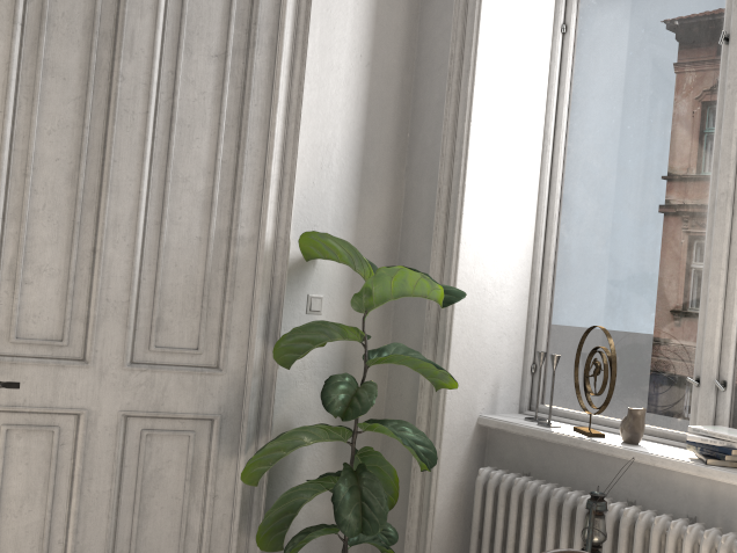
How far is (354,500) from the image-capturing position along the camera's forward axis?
3.66 meters

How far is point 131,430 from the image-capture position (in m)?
3.88

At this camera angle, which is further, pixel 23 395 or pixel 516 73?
pixel 516 73

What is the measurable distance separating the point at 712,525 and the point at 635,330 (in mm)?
861

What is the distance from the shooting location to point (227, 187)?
3953 mm

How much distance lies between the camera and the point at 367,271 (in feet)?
12.7

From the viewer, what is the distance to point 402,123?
4410 millimetres

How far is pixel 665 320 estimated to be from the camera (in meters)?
3.99

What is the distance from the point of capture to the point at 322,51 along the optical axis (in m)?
4.11

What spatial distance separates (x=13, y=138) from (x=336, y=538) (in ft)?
6.70

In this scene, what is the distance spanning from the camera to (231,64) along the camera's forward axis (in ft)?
12.9

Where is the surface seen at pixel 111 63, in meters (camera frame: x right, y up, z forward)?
(-0.95, 0.79, 3.81)

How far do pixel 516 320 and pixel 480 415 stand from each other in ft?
1.45

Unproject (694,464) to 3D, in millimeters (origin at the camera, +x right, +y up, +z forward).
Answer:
(1126, -647, 3524)

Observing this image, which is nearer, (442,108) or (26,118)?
(26,118)

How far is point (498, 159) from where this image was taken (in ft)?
14.0

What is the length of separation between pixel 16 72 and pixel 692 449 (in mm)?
2760

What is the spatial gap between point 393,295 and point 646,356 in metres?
1.08

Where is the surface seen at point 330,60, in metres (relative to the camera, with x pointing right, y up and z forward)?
(-0.15, 0.87, 4.13)

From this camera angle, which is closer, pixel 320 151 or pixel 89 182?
pixel 89 182

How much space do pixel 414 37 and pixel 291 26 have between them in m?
0.66
